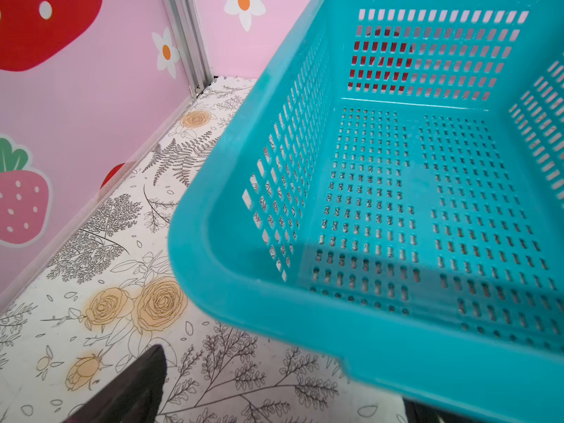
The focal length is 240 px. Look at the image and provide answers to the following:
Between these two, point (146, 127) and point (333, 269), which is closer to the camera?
point (333, 269)

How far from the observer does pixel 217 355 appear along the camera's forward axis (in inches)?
5.82

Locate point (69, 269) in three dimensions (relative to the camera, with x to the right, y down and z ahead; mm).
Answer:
(-175, 44, 194)

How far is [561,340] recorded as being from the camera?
0.452ft

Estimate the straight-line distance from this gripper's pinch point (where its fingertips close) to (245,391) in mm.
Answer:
65

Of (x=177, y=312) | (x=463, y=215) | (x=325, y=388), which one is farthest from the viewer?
(x=463, y=215)

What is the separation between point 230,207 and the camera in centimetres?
9.3

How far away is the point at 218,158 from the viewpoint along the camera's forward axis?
99 millimetres

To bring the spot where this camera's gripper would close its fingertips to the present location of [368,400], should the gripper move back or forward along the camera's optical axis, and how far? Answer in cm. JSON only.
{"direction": "forward", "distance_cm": 3.7}

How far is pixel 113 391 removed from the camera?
0.221ft

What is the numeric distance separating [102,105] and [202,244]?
31.7 centimetres

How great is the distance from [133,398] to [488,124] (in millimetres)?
377

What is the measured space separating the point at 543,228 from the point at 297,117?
0.21 m

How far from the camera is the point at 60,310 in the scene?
0.17 meters

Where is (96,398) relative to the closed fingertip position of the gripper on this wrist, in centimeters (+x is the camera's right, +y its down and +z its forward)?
(-5.3, -0.5, -2.6)

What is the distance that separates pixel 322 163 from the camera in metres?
0.24

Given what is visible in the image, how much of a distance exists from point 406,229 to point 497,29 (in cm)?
23.6

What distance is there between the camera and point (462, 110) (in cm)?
29.5

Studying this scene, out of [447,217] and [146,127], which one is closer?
[447,217]

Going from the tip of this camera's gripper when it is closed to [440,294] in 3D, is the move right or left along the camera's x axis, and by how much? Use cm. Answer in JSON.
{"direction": "right", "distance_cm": 10.9}

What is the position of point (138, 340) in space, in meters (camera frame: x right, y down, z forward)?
(-0.097, 0.081, 0.156)

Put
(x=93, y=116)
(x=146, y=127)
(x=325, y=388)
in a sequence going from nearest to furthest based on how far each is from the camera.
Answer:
(x=325, y=388) → (x=93, y=116) → (x=146, y=127)

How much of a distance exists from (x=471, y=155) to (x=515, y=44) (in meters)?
0.12

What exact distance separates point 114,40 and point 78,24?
1.62 inches

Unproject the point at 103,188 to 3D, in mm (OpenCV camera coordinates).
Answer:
(-229, -28, 305)

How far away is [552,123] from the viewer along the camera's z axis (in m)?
0.21

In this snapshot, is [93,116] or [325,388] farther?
[93,116]
